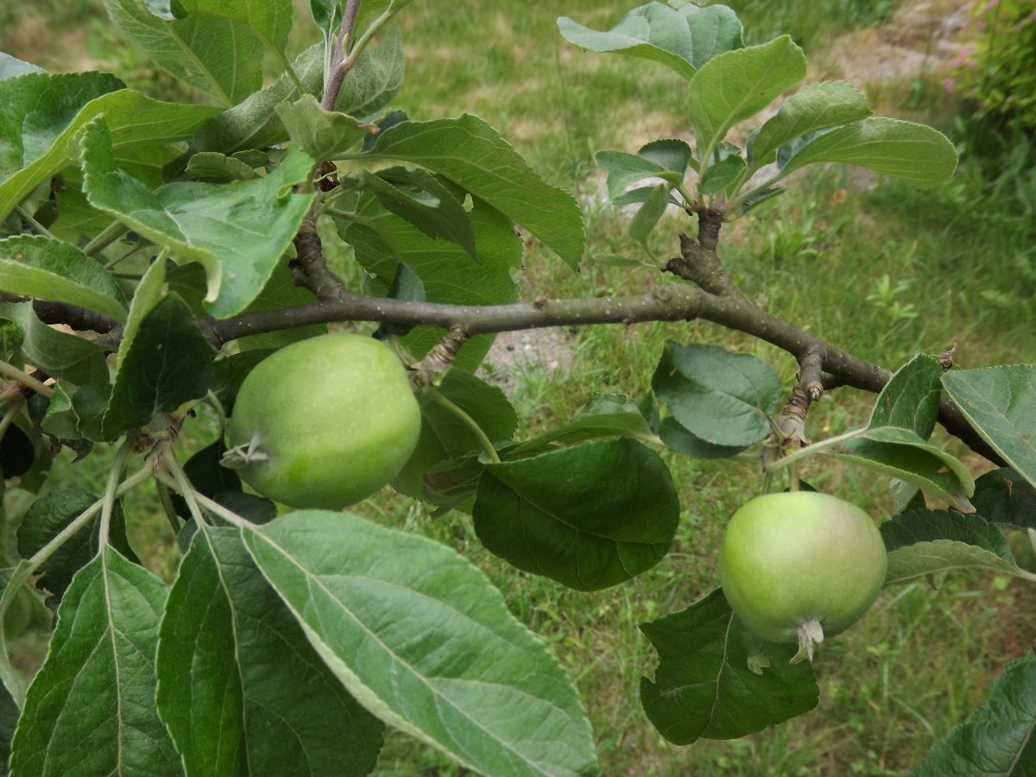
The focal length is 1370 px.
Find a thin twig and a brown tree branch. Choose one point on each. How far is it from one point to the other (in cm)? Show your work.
Thin twig: at (110, 492), depth ≈ 34.1 cm
Brown tree branch: at (594, 315), depth ≈ 37.4 cm
Offset across the image ≈ 13.1 cm
Depth offset = 37.4 − 34.1 = 3.3 cm
Total distance = √(offset across the image² + depth offset²) = √(13.1² + 3.3²) = 13.5 cm
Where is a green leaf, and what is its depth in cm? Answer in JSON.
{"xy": [206, 218], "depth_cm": 32.1}
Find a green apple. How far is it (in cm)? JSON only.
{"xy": [325, 420], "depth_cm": 32.3}
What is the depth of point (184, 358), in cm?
32.3
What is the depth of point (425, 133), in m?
0.381
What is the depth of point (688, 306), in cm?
38.9
